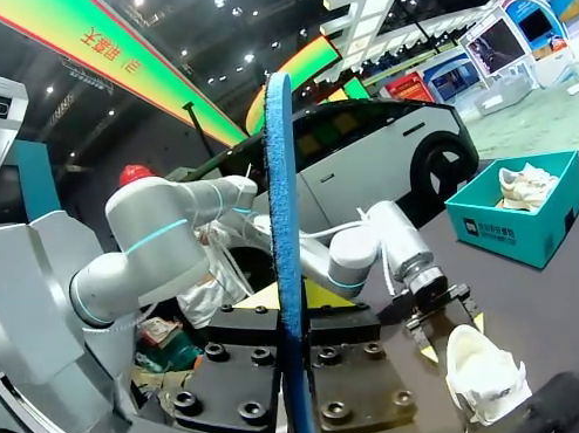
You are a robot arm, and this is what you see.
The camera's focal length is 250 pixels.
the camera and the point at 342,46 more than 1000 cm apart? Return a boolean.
false
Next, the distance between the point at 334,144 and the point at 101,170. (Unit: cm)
652.5 cm
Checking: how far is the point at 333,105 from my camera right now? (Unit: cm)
262.2 cm
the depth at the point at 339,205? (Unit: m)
2.644 m
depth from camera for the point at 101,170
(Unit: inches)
216.1 in
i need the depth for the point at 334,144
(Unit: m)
2.658 m
